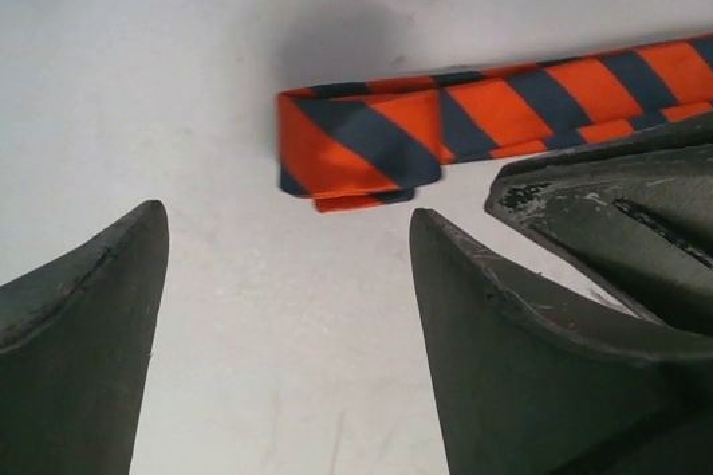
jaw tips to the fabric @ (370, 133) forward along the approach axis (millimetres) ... 65
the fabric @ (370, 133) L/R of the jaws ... right
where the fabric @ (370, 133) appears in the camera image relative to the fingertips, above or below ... above
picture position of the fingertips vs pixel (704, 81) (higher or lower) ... lower
